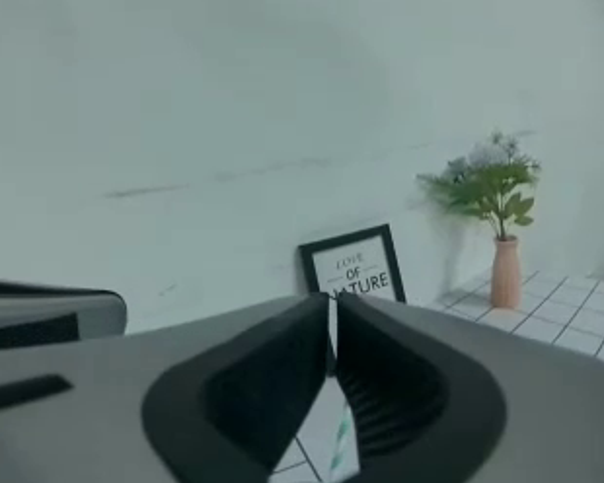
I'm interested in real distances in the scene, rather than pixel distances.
the spot at (232, 133)–the spot at (73, 302) distance - 31 cm.
depth to the spot at (353, 168) - 47 cm.
depth at the spot at (236, 36) - 35 cm.
more distant: the spot at (258, 230) or the spot at (554, 90) - The spot at (554, 90).
range delta the spot at (577, 80) minus the spot at (73, 302) - 67 cm.
the spot at (232, 133) range from camera - 39 cm.
